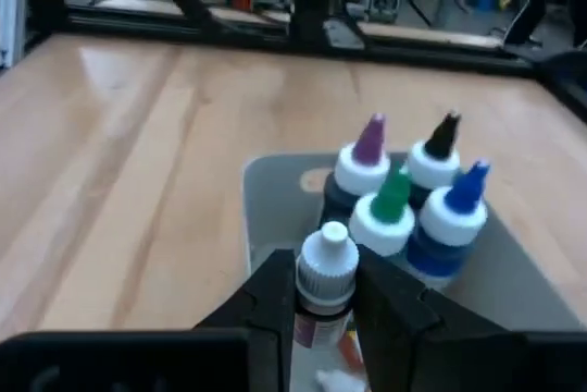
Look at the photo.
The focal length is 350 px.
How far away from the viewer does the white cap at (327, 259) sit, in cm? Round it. That's 9 cm.
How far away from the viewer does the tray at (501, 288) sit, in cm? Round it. That's 18 cm.
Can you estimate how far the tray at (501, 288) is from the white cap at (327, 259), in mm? It comes to 145 mm.
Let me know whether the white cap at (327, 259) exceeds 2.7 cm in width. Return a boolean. false
